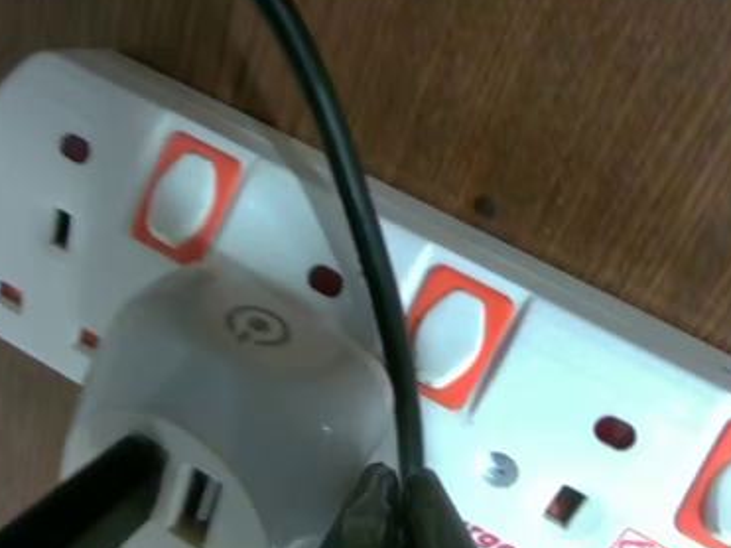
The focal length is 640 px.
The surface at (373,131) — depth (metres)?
It's roughly 0.129 metres from the lens.

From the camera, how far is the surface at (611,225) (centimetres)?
Estimated at 11.7 centimetres.

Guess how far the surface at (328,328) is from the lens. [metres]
Looks like 0.107 metres.

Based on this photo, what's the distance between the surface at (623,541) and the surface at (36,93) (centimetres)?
roughly 13.7 centimetres

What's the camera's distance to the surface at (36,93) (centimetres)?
I'd say 12.7 centimetres.

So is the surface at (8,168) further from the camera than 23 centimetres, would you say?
No

